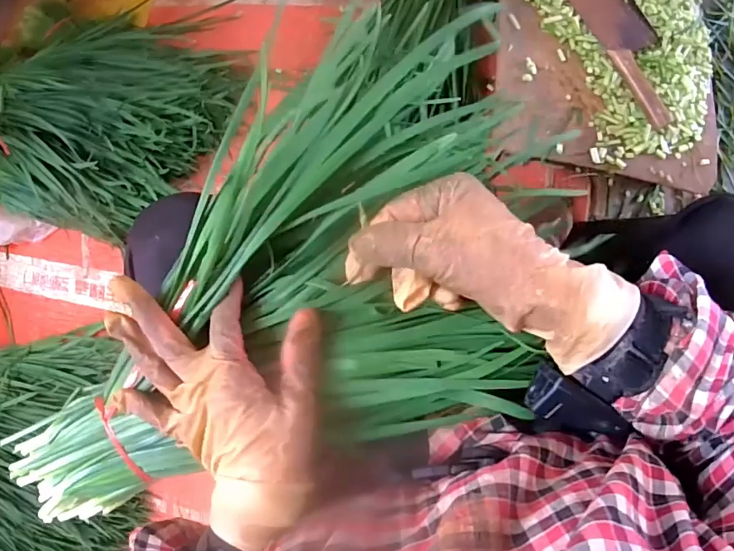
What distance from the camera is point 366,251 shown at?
292 millimetres

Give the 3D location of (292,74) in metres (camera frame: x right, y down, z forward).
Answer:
(-0.107, -0.300, 0.713)

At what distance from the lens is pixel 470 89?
724 millimetres

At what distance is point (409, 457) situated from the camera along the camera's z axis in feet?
1.09

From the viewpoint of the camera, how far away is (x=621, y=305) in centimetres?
24.9

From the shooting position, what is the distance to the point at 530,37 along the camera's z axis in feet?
1.97

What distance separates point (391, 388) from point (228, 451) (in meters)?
0.11

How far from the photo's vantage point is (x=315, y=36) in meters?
0.75

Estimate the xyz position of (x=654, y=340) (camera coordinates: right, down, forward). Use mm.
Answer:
(160, 33, 251)

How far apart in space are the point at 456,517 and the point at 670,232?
1.094 feet

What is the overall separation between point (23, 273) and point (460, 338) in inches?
33.10

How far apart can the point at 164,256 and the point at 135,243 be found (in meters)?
0.03

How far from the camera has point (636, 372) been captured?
256 millimetres

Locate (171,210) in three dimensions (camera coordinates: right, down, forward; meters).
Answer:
(-0.146, -0.051, 0.366)

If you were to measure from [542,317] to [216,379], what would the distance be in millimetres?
190

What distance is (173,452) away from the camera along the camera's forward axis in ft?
1.07

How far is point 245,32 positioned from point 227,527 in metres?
0.73

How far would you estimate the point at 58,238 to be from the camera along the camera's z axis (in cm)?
77.8
